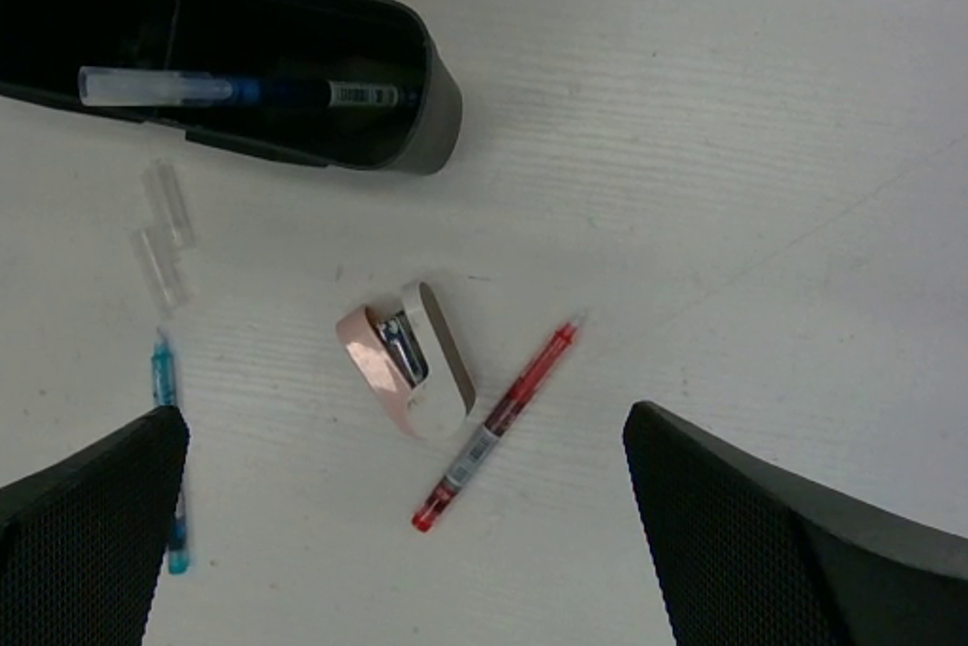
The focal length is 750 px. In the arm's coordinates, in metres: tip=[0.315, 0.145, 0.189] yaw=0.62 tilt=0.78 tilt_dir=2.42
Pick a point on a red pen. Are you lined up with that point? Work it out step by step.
Red pen: at (525, 385)
Spot straight below the gripper: (501, 303)
Offset right in the picture ≈ 0.011 m
Offset up in the picture ≈ -0.035 m
Picture right, in the arm's axes = (cos(yaw), sin(yaw)) = (cos(0.62), sin(0.62)) = (0.814, 0.581)
Picture up, in the arm's axes = (-sin(yaw), cos(yaw)) = (-0.581, 0.814)
Move = offset right * picture right + offset up * picture up = 0.011 * (0.814, 0.581) + (-0.035) * (-0.581, 0.814) = (0.029, -0.022) m
New position = tip + move = (0.315, 0.145) + (0.029, -0.022) = (0.344, 0.123) m
Length of the move = sqrt(0.029^2 + (-0.022)^2) = 0.036 m
Lined up (within 0.02 m)? 0.036 >= 0.02, so no
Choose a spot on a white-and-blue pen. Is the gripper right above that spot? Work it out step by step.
White-and-blue pen: at (163, 357)
Spot straight below the gripper: (501, 303)
Offset right in the picture ≈ -0.162 m
Offset up in the picture ≈ -0.029 m
Picture right, in the arm's axes = (cos(yaw), sin(yaw)) = (cos(0.62), sin(0.62)) = (0.814, 0.581)
Picture up, in the arm's axes = (-sin(yaw), cos(yaw)) = (-0.581, 0.814)
Move = offset right * picture right + offset up * picture up = -0.162 * (0.814, 0.581) + (-0.029) * (-0.581, 0.814) = (-0.115, -0.118) m
New position = tip + move = (0.315, 0.145) + (-0.115, -0.118) = (0.200, 0.027) m
Length of the move = sqrt((-0.115)^2 + (-0.118)^2) = 0.165 m
Lined up (within 0.02 m)? 0.165 >= 0.02, so no
